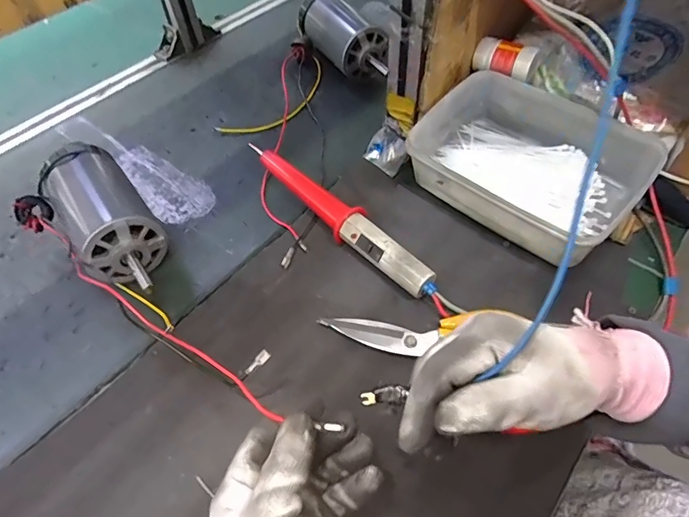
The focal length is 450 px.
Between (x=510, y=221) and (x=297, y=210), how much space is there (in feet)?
0.75

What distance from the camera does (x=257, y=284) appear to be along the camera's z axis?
1.515 feet

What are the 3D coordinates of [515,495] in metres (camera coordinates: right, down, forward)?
(0.143, 0.198, 0.377)

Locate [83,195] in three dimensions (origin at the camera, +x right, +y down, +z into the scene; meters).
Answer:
(-0.271, -0.065, 0.467)

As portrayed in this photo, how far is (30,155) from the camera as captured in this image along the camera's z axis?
60.2 cm

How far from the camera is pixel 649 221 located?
48.7 cm

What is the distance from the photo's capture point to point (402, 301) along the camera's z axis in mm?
437

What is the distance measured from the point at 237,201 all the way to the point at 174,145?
0.516 ft

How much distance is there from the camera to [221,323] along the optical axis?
430 mm

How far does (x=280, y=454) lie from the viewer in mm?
248

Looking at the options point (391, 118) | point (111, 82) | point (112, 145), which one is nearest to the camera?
point (391, 118)

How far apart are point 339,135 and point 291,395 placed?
0.35 metres

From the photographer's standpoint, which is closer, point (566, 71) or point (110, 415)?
point (110, 415)

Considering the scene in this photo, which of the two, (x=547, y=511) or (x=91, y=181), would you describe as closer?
(x=547, y=511)

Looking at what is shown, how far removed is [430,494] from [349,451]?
0.16 metres

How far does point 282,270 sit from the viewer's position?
1.534 feet

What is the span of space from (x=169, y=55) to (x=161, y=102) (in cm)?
12.2

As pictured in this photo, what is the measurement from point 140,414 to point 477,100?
1.635 ft

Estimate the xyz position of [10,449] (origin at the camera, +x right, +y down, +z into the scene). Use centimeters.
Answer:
(-27.6, 15.8, 37.3)

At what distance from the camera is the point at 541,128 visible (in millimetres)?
528

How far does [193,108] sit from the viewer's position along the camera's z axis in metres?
0.67

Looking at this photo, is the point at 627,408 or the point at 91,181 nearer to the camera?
the point at 627,408

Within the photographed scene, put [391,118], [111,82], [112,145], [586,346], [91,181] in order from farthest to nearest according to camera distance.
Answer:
1. [111,82]
2. [112,145]
3. [391,118]
4. [91,181]
5. [586,346]
